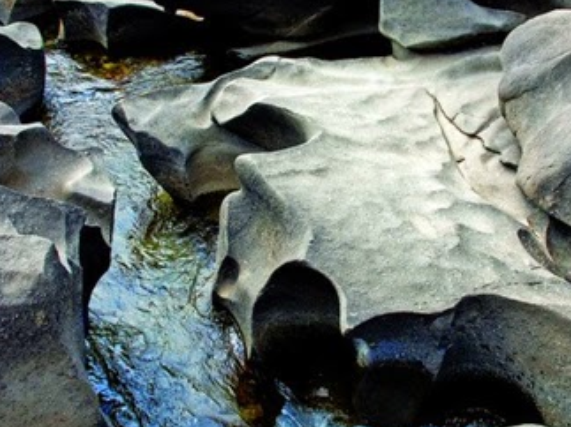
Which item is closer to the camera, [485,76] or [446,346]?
[446,346]

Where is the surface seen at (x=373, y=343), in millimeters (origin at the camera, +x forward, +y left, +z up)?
(2730, -232, -340)

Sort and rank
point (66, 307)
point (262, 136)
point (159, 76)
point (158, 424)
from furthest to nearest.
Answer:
point (159, 76), point (262, 136), point (158, 424), point (66, 307)

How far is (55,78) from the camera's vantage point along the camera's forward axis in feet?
16.3

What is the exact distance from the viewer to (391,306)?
2720 mm

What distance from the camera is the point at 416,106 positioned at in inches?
150

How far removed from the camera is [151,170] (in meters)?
3.87

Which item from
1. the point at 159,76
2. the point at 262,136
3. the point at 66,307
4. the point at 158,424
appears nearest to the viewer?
the point at 66,307

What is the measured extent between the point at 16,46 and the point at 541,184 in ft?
7.67

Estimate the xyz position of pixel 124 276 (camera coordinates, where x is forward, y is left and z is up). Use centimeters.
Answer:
(354, 54, -21)

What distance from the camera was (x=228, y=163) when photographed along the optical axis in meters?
3.82

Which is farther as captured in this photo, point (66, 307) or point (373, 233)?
point (373, 233)

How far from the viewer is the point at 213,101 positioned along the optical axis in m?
3.91

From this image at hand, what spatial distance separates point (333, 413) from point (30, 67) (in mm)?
2246

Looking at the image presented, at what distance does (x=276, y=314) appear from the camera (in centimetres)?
302

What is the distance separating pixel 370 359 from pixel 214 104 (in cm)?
144

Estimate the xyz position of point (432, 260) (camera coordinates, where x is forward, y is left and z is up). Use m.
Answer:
(2.88, -0.41, -0.13)

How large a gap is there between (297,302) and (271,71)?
4.53 feet

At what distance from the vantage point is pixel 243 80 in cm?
395

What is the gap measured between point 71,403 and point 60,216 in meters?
0.61

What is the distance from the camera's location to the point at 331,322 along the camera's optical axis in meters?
3.00

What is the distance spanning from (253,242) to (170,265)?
55 cm

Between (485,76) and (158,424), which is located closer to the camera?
(158,424)
